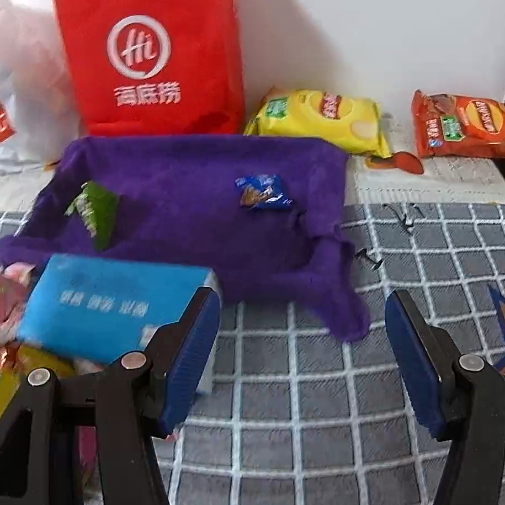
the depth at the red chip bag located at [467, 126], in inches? I'd estimate 17.9 in.
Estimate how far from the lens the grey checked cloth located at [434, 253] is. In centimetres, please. Approximately 32.4 cm.
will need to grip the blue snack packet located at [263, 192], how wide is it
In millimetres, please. Close to 49 mm.
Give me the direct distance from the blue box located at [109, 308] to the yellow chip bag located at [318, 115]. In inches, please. Somewhere around 13.6 in.
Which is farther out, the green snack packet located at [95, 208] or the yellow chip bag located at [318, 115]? It's the yellow chip bag.
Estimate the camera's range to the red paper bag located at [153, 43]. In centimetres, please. 34.0 cm, roughly.
